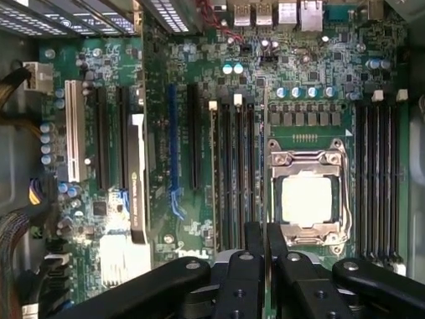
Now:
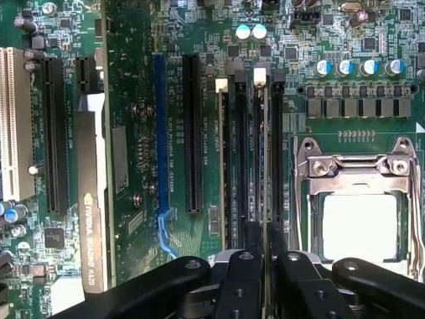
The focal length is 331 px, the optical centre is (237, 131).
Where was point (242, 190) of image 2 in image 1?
[227, 175]
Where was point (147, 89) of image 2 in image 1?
[165, 108]
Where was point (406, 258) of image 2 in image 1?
[338, 220]
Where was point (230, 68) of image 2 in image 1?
[219, 93]
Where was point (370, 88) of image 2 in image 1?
[314, 106]
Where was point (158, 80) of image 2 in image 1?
[171, 101]
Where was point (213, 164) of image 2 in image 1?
[207, 157]
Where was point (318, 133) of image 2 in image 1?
[279, 136]
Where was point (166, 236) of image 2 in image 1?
[176, 205]
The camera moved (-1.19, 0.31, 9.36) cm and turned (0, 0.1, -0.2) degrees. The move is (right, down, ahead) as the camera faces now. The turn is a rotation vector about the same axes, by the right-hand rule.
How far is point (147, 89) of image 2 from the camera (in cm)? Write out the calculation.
In image 1: (165, 108)
Lens distortion: small
Corrected for the turn = (165, 108) rotated by (0, -0.1, 0.2) degrees = (164, 108)
Disparity in y = 108 - 89 = 19 px
Pixels from centre = 108 - 131 = -23 px
Depth = (focal length * move down - pixels from centre * move ahead) / disparity = (331 * 0.31 - (-23) * 9.36) / 19 = (102.61 - (-215.28)) / 19 = 317.89 / 19 = 16.7 cm
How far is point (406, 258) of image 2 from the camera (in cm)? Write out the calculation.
In image 1: (338, 220)
Lens distortion: small
Corrected for the turn = (338, 220) rotated by (0, -0.1, 0.2) degrees = (337, 220)
Disparity in x = 337 - 406 = -69 px
Pixels from centre = 337 - 237 = 100 px
Depth = (focal length * move right - pixels from centre * move ahead) / disparity = (331 * (-1.19) - 100 * 9.36) / (-69) = (-393.89 - 936) / (-69) = -1329.89 / (-69) = 19.3 cm
